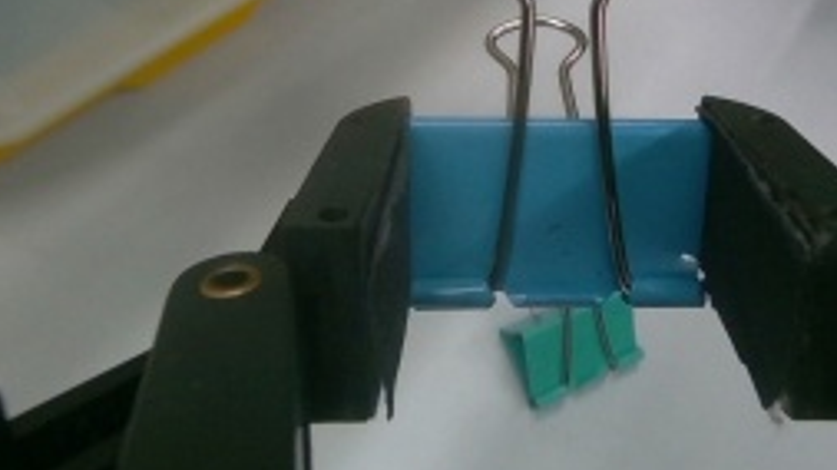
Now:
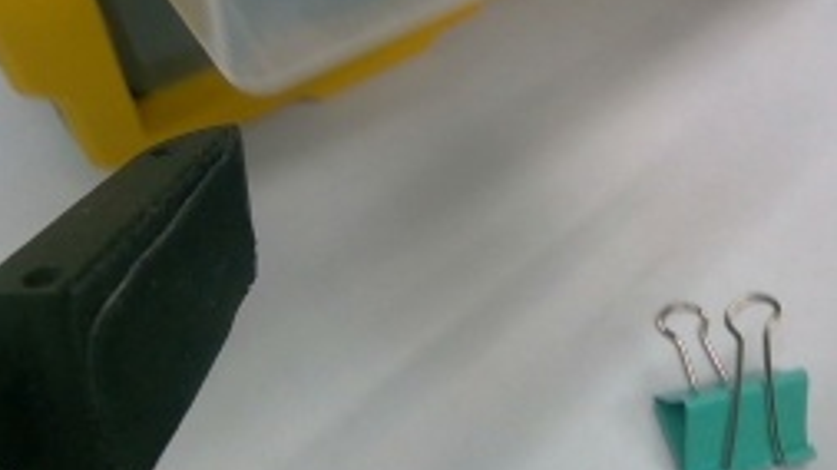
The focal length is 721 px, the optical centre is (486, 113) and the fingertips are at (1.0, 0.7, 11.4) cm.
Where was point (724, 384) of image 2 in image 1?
[557, 313]
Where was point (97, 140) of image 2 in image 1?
out of view
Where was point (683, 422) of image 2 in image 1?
[522, 351]
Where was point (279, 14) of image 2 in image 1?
[35, 39]
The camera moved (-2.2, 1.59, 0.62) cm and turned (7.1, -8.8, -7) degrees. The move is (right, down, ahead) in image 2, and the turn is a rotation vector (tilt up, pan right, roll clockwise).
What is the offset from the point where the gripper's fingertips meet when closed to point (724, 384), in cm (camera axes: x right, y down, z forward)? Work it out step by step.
In image 1: (557, 313)
Lens distortion: small
Corrected for the turn = (557, 313) rotated by (-7.1, 8.8, 7) degrees = (644, 435)
Parallax in x = 644 - 724 = -80 px
Pixels from centre = 644 - 486 = 158 px
Depth = (focal length * move right - pixels from centre * move ahead) / parallax = (721 * (-2.2) - 158 * 0.62) / (-80) = (-1586.2 - 97.96) / (-80) = -1684.16 / (-80) = 21.1 cm
Right of the camera = (x - centre x) * depth / focal length = (724 - 486) * 21.1 / 721 = 7.0 cm
Down from the camera = (y - centre y) * depth / focal length = (384 - 113) * 21.1 / 721 = 7.9 cm
Offset = (right, down, depth) - fingertips = (7.0, 7.9, 21.1) - (1.0, 0.7, 11.4) = (6.0, 7.2, 9.7) cm
If I closed now, would that point be between the fingertips? no
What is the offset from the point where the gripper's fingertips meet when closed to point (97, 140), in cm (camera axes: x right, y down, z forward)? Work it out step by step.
In image 1: out of view, so can't triangulate
Depth ≈ 20.9 cm
Right of the camera = (x - centre x) * depth / focal length = (97 - 486) * 20.9 / 721 = -11.3 cm
Down from the camera = (y - centre y) * depth / focal length = (140 - 113) * 20.9 / 721 = 0.8 cm
Offset = (right, down, depth) - fingertips = (-11.3, 0.8, 20.9) - (1.0, 0.7, 11.4) = (-12.3, 0.1, 9.5) cm
If I closed now, would that point be between the fingertips? no
